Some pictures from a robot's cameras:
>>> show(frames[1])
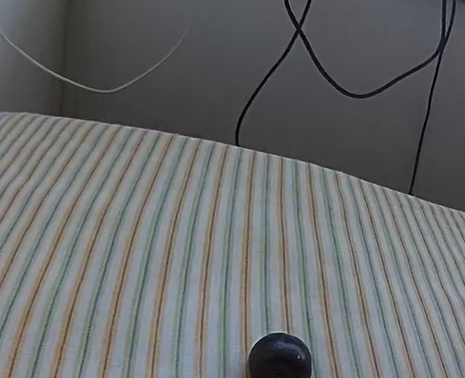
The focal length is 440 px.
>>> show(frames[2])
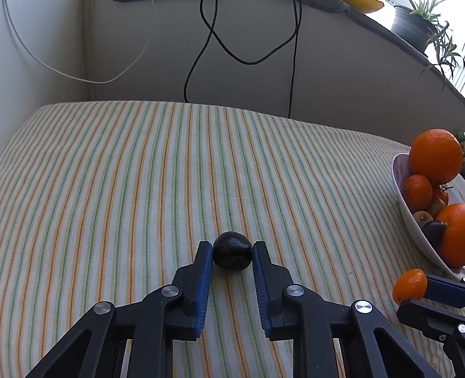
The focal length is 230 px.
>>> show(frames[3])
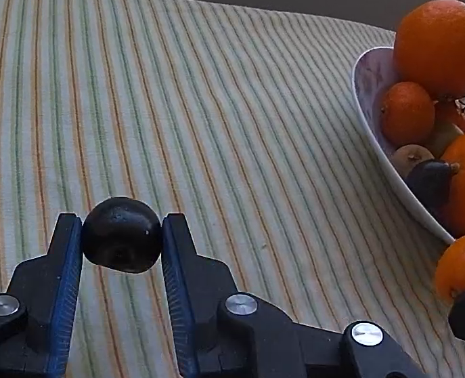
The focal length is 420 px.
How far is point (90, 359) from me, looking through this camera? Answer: 12.6 centimeters
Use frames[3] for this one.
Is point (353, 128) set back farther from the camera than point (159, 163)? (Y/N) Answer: Y
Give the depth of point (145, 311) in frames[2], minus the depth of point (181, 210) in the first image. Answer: -16.2 centimeters
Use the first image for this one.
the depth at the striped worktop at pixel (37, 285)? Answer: 17.0 centimeters
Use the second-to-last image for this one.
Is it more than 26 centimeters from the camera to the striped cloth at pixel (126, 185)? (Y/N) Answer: N
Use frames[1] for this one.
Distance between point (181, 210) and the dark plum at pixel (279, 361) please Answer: 10.6 centimeters
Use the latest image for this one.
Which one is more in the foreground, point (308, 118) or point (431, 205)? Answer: point (431, 205)
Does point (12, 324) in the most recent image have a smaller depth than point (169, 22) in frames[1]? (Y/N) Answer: Y
